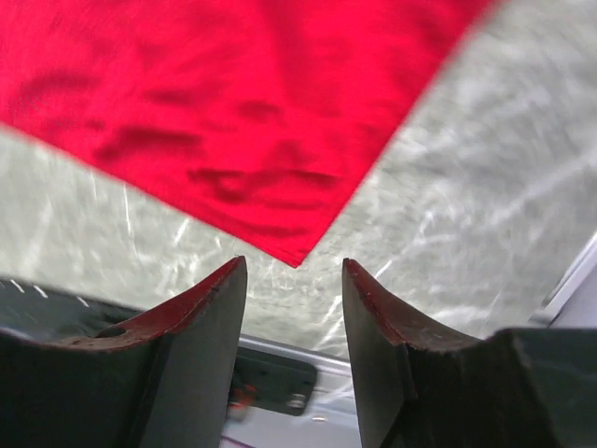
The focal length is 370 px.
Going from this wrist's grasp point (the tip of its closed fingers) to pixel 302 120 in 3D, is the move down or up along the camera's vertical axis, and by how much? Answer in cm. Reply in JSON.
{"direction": "up", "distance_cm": 7.8}

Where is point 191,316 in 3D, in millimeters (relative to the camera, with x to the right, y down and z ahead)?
(-27, 23, 87)

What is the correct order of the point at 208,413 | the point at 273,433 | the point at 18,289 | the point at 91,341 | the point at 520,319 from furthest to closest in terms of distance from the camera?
1. the point at 273,433
2. the point at 18,289
3. the point at 520,319
4. the point at 208,413
5. the point at 91,341

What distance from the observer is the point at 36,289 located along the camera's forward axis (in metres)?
0.315

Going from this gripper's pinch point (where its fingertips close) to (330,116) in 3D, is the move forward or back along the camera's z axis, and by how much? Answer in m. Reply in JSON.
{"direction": "forward", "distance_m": 0.062}

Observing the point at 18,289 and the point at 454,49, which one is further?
the point at 18,289

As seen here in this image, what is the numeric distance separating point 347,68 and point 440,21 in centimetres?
5.0

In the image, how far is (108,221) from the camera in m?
0.270

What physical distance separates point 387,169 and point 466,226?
0.221 ft

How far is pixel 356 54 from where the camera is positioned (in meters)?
0.192

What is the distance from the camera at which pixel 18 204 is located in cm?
27.1

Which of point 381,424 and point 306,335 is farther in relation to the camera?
point 306,335

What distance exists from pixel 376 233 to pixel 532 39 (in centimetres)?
13.8

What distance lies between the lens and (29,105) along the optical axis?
22.8 cm

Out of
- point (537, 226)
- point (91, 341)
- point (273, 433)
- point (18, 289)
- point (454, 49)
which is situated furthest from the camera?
point (273, 433)

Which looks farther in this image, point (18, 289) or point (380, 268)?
point (18, 289)

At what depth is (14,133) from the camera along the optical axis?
24.1 cm

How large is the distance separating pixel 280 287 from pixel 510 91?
19.9 cm

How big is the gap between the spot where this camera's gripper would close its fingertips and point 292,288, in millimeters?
140

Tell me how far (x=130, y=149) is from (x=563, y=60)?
0.254 metres

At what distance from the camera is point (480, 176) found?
0.730 ft

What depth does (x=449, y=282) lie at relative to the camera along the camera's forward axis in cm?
26.6

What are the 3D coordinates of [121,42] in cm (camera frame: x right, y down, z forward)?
(-10.3, -10.0, 20.3)

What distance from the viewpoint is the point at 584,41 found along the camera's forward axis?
0.595 feet

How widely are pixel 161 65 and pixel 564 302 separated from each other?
1.038 feet

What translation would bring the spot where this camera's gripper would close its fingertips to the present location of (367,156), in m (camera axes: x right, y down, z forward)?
(0.043, -0.058, 0.073)

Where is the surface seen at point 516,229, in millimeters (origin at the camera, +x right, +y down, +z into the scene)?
(138, 5, 238)
